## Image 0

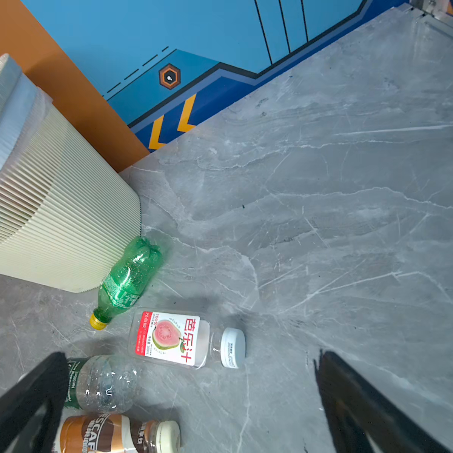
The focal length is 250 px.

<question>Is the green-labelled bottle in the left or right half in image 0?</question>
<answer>Left.</answer>
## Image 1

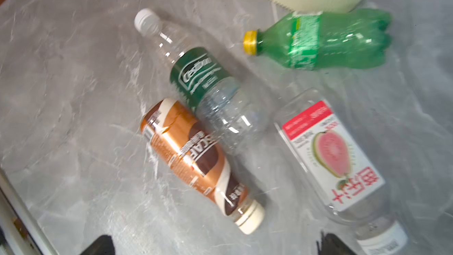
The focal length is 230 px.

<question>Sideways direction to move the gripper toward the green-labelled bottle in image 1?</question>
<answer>Right.</answer>
